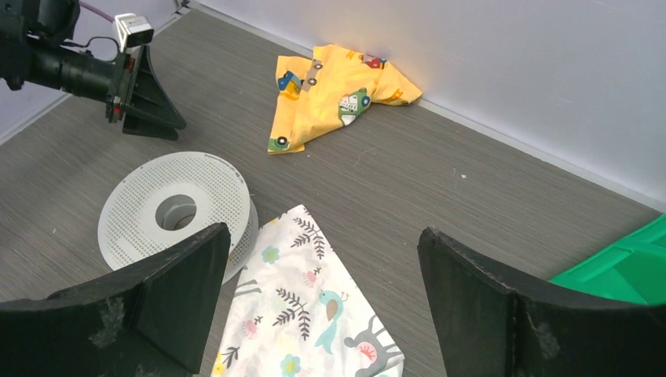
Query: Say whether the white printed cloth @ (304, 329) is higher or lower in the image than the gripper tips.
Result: Lower.
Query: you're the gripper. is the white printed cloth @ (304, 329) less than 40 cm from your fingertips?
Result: Yep.
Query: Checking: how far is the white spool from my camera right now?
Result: 44.9 cm.
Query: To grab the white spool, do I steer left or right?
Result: Left.
